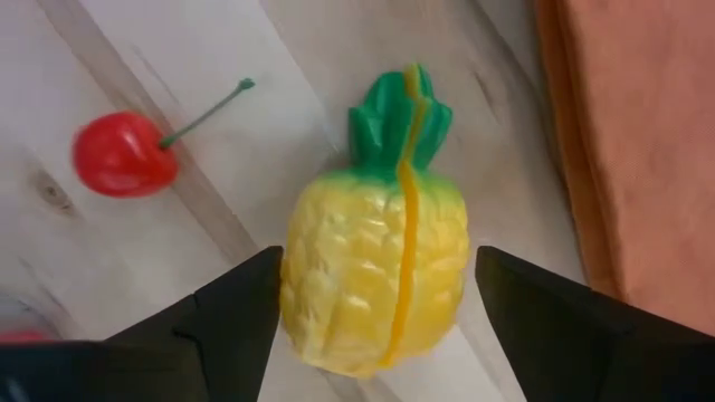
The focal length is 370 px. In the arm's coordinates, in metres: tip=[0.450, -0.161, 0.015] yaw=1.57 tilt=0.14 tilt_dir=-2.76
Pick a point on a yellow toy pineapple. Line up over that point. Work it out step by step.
Yellow toy pineapple: at (375, 257)
Spot straight below the gripper: (392, 262)
Error right in the picture ≈ -0.005 m
Error up in the picture ≈ 0.012 m
Picture right, in the arm's axes = (cos(yaw), sin(yaw)) = (cos(1.57), sin(1.57)) = (0.001, 1.000)
Picture up, in the arm's axes = (-sin(yaw), cos(yaw)) = (-1.000, 0.001)
Move = error right · picture right + error up · picture up = -0.005 · (0.001, 1.000) + 0.012 · (-1.000, 0.001) = (-0.012, -0.005) m
Goal = tip + move = (0.450, -0.161) + (-0.012, -0.005) = (0.438, -0.166) m
Distance to move = √((-0.012)² + (-0.005)²) = 0.013 m
Lined up before moving (within 0.02 m)? 0.013 < 0.02, so yes
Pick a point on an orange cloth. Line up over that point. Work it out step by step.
Orange cloth: at (629, 48)
Spot straight below the gripper: (392, 262)
Error right in the picture ≈ 0.060 m
Error up in the picture ≈ 0.061 m
Picture right, in the arm's axes = (cos(yaw), sin(yaw)) = (cos(1.57), sin(1.57)) = (0.001, 1.000)
Picture up, in the arm's axes = (-sin(yaw), cos(yaw)) = (-1.000, 0.001)
Move = error right · picture right + error up · picture up = 0.060 · (0.001, 1.000) + 0.061 · (-1.000, 0.001) = (-0.061, 0.060) m
Goal = tip + move = (0.450, -0.161) + (-0.061, 0.060) = (0.389, -0.101) m
Distance to move = √((-0.061)² + 0.060²) = 0.086 m
Lined up before moving (within 0.02 m)? 0.086 ≥ 0.02, so no
